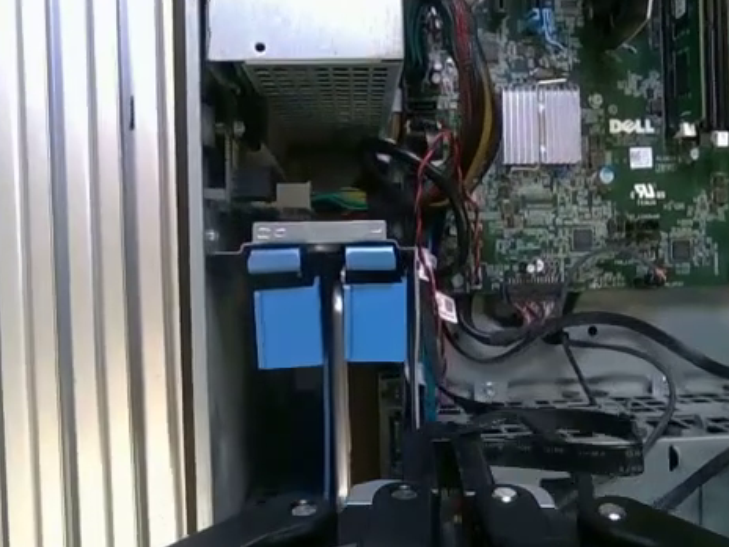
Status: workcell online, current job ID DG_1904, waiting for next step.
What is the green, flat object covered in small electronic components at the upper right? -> It is a computer circuit board, likely a motherboard.
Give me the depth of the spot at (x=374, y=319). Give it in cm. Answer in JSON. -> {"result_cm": 20.8}
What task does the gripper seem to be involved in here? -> Working inside an open computer, perhaps disassembling it
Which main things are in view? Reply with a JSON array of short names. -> ["circuit board", "heatsink", "blue plastic latches", "cables", "metal box with perforated side", "ribbed metal panel", "black gripper"]
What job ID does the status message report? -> DG_1904
